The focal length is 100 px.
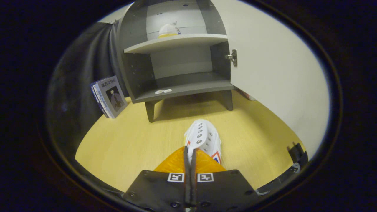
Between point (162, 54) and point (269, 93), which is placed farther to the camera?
point (162, 54)

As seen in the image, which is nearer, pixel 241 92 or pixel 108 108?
pixel 108 108

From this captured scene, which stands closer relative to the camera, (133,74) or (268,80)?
(268,80)

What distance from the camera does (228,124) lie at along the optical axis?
12.40 inches

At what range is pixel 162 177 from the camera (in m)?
0.061

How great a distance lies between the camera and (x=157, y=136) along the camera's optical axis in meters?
0.300

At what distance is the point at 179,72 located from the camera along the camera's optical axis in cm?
53.6

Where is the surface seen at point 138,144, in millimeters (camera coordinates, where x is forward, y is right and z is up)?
(273, -175, -134)

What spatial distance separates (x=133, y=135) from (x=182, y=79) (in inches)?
13.82

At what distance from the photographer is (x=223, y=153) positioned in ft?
0.735

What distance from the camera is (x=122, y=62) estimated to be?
0.203 m

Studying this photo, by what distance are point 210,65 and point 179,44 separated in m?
0.284

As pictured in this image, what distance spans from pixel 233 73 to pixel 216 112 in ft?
0.612

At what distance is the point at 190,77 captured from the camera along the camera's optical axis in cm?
44.4

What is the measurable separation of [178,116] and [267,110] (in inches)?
16.04

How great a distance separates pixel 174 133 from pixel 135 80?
260mm

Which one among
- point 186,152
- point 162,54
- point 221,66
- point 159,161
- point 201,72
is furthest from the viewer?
point 201,72

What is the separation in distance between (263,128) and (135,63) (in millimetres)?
547

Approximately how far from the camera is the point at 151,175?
2.39 inches

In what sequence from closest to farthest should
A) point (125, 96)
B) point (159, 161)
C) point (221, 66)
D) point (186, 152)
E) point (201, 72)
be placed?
1. point (186, 152)
2. point (159, 161)
3. point (221, 66)
4. point (201, 72)
5. point (125, 96)

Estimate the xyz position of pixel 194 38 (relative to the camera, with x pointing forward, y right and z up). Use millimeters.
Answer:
(220, 12, 252)

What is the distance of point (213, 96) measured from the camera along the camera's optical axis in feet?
1.608

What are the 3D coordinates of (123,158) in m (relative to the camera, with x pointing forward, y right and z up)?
(0.217, -0.220, -0.183)
